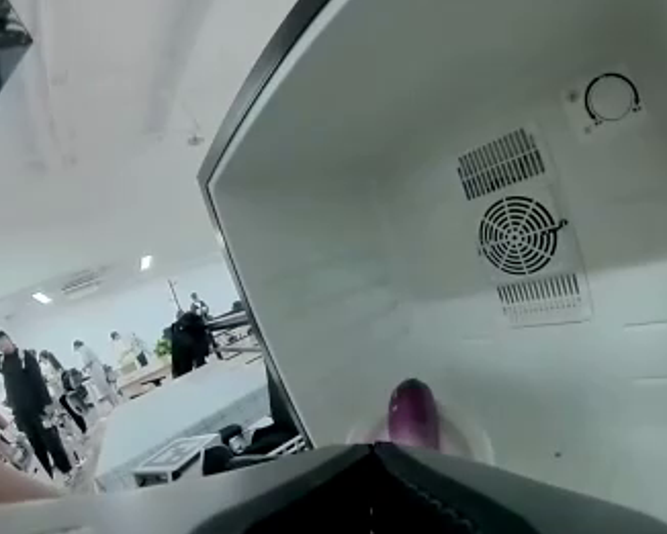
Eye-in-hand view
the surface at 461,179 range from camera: 30.9 centimetres
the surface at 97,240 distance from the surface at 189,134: 214.8 centimetres
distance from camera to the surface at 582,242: 22.9 centimetres
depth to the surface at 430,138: 30.8 centimetres
